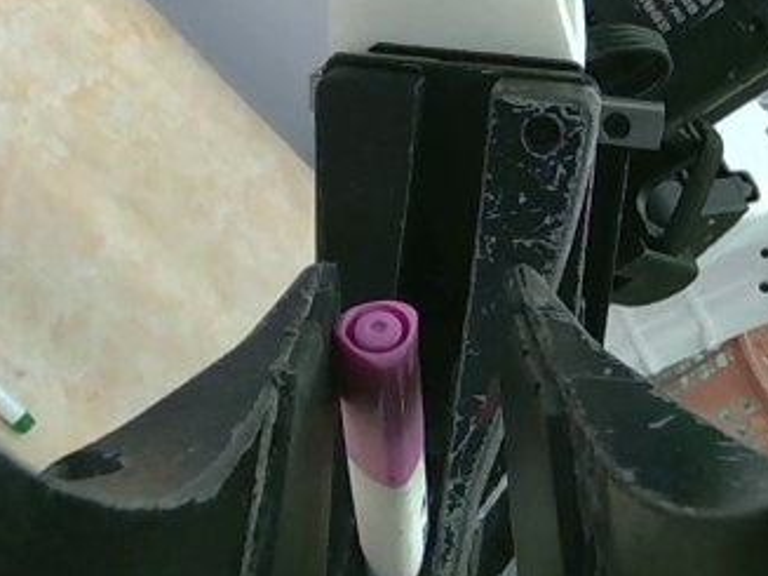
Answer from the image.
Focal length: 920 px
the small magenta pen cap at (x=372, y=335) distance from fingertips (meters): 0.023
